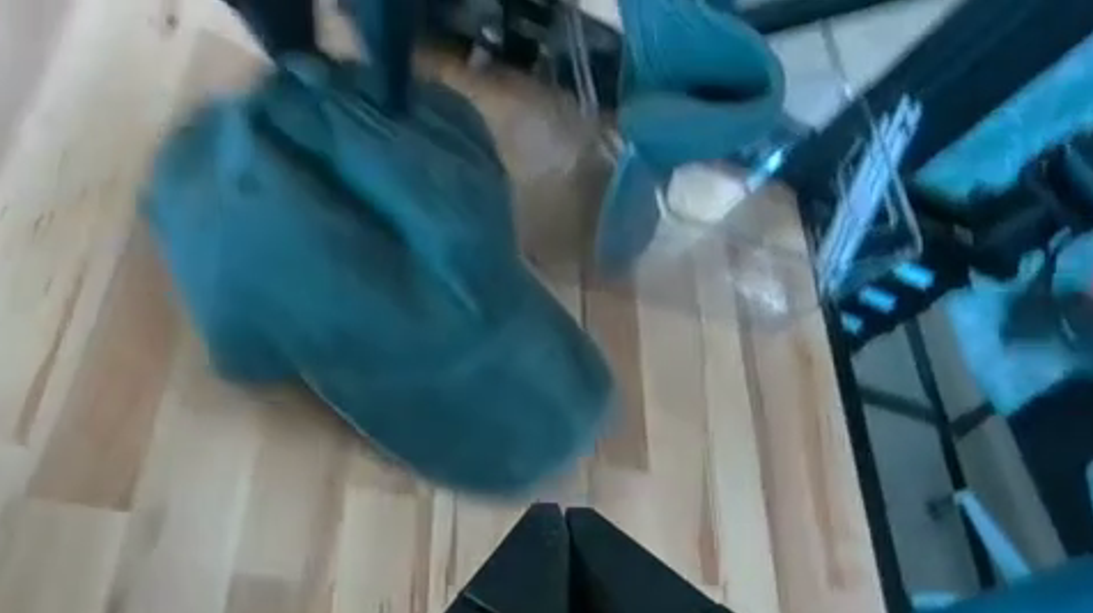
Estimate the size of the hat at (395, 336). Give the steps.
Actual span: about 21.5 cm
Edges: (266, 76), (472, 489)
Span in the image = sqrt((472 - 266)^2 + (489 - 76)^2) = 462 px
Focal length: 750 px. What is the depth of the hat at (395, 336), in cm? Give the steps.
Distance = focal length * actual span / span in the image = 750 * 21.5 / 462 = 34.9 cm
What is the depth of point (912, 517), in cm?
191.3
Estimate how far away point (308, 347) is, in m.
0.334
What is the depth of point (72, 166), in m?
0.355
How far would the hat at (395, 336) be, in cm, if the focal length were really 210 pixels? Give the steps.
Distance = focal length * actual span / span in the image = 210 * 21.5 / 462 = 9.8 cm
